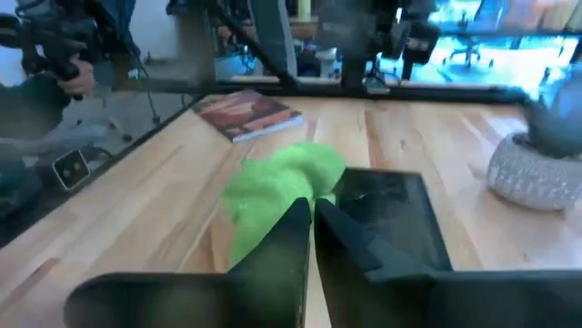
Query: From where the camera stands, is the spot at pixel (x=224, y=219) or the spot at pixel (x=85, y=189) closer? Use a full sentence.
Result: Looking at the spot at pixel (x=224, y=219) and the spot at pixel (x=85, y=189), the camera sits closer to the spot at pixel (x=224, y=219).
Query: depth check: the spot at pixel (x=565, y=264) vs the spot at pixel (x=159, y=156), which is farther
Use a full sentence.
Result: Of the spot at pixel (x=565, y=264) and the spot at pixel (x=159, y=156), the one farther from the camera is the spot at pixel (x=159, y=156).
Query: Work out how far the spot at pixel (x=212, y=250) is from the spot at pixel (x=336, y=215). Answer in m. Use a full sentence.
Result: A straight line from the spot at pixel (x=212, y=250) to the spot at pixel (x=336, y=215) would be 0.247 m long.
Query: Which is nearer to the camera, would you say: the spot at pixel (x=336, y=215) or the spot at pixel (x=212, y=250)? Use a full sentence.
Result: In the depth comparison of the spot at pixel (x=336, y=215) and the spot at pixel (x=212, y=250), the closer one is the spot at pixel (x=336, y=215).
Query: Estimate depth: the spot at pixel (x=161, y=252). Answer in m. Use a full sentence.
Result: The estimated depth of the spot at pixel (x=161, y=252) from the camera is 0.300 m.
Query: how far between the spot at pixel (x=565, y=264) and the spot at pixel (x=224, y=219)
Answer in m. Use a full sentence.
Result: Measured point to point, the spot at pixel (x=565, y=264) and the spot at pixel (x=224, y=219) are 0.340 m apart.
